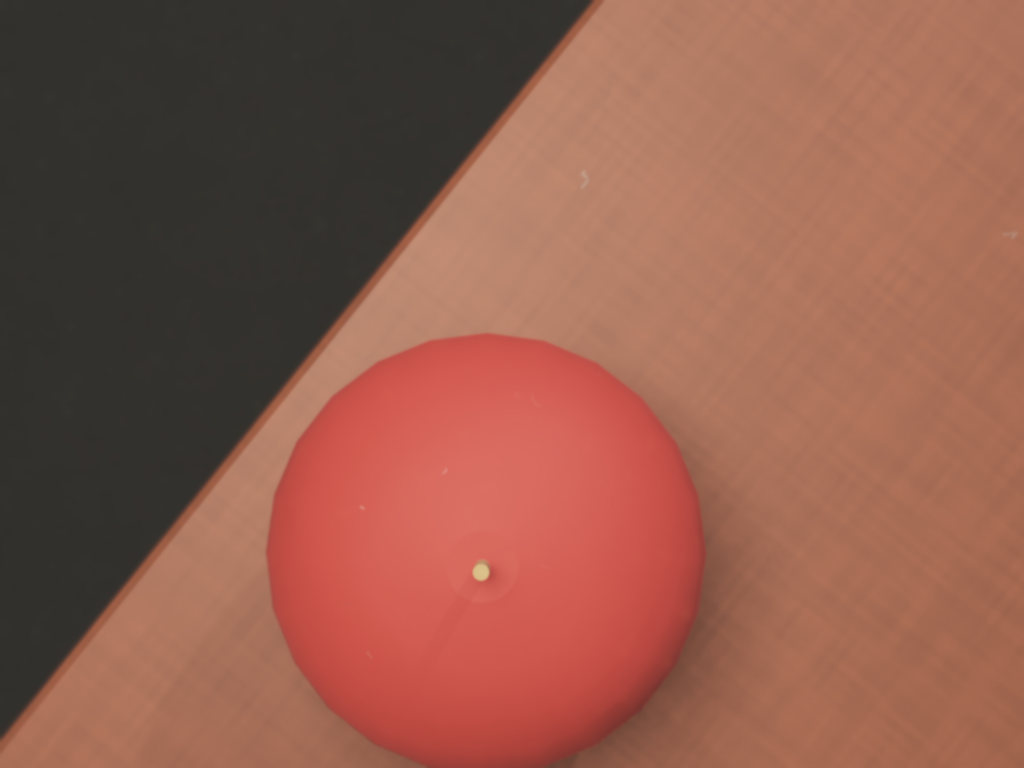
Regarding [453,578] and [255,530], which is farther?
[255,530]

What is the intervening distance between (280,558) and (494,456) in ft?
0.146

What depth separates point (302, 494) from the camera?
0.857ft

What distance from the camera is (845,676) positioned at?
0.320m

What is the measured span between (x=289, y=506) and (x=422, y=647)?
3.6 centimetres

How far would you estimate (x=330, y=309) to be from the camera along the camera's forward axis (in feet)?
3.762

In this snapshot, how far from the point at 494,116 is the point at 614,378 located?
0.898 m

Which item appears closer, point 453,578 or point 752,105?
point 453,578

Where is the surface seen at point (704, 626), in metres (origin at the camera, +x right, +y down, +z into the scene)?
(0.041, 0.051, 0.320)

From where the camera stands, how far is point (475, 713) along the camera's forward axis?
0.252 metres

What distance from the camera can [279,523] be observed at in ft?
0.877

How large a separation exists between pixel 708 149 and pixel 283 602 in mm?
134

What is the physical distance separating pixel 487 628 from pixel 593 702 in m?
0.025

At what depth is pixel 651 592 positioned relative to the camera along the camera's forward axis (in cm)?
25.6

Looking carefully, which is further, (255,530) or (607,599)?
(255,530)

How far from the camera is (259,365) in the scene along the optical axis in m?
1.145

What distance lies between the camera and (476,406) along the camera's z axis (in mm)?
254

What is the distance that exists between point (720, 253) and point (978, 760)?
0.120 meters

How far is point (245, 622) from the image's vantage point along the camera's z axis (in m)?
0.320

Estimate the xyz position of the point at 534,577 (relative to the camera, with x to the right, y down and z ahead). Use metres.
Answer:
(0.004, 0.032, 0.247)

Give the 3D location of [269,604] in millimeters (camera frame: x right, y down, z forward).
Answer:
(-51, 47, 320)
